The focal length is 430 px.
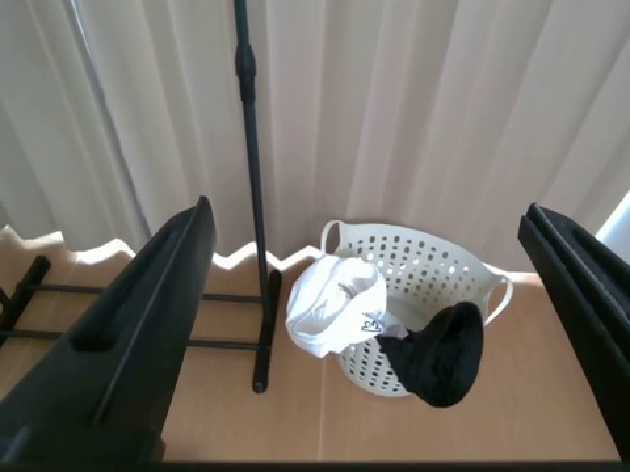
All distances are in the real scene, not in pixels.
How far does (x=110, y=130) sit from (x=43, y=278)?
24.40 inches

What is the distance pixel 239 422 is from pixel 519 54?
44.48 inches

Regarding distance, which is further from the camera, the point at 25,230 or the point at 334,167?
the point at 25,230

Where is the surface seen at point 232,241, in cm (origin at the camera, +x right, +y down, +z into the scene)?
(-27.8, 1.9, 147.3)

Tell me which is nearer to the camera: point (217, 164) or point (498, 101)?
point (498, 101)

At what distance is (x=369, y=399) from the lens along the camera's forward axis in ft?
3.927

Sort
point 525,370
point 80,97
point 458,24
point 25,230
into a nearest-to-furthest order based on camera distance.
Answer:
point 458,24
point 80,97
point 525,370
point 25,230

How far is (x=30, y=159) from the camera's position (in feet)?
3.955

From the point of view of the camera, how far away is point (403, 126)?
1116 mm

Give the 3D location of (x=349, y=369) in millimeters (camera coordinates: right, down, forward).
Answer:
(92, 357, 1156)

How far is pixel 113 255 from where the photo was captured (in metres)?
1.523

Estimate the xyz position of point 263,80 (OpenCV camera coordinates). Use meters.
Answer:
(-0.123, -0.366, 1.020)

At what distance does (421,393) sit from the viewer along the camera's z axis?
892 mm

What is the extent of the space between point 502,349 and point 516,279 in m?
0.315

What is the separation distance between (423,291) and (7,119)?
48.99 inches

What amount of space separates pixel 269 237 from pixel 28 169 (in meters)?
0.734

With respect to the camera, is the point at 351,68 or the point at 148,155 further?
the point at 148,155

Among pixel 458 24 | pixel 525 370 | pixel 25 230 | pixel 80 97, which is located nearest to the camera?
pixel 458 24

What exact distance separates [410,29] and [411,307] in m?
0.821

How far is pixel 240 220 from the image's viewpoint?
142.5 centimetres

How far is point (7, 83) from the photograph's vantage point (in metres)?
1.058

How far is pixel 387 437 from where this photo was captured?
3.693 ft

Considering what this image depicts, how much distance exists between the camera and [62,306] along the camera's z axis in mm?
1369
